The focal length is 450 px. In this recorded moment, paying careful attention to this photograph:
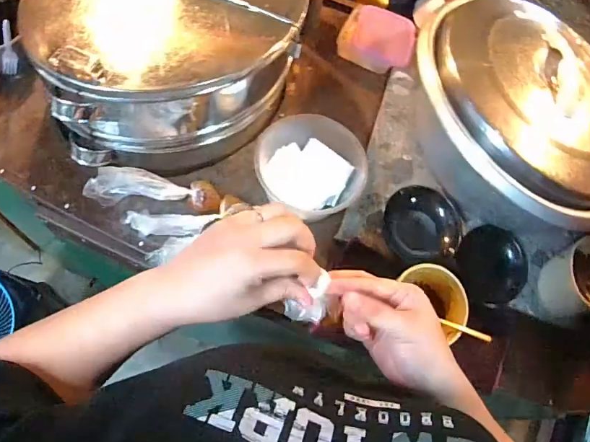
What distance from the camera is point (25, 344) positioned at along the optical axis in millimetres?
309

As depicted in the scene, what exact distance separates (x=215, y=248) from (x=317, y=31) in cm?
58.5

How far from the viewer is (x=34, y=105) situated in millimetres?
637

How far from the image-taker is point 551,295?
0.61 meters

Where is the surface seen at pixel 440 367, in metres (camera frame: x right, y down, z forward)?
(0.124, 0.124, 0.347)

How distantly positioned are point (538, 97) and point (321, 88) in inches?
14.10

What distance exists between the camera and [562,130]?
0.50 m

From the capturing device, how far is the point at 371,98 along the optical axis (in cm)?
73.0

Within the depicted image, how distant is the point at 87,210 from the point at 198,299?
360 mm

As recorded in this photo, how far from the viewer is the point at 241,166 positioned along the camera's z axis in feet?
2.17

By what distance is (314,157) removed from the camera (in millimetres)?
1234

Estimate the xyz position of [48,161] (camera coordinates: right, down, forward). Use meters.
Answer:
(-0.376, -0.088, 0.604)

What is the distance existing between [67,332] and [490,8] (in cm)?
70.5

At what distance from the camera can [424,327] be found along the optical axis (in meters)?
0.35

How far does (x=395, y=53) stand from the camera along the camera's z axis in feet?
2.43

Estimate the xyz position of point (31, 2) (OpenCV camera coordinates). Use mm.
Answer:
(-342, -286, 455)
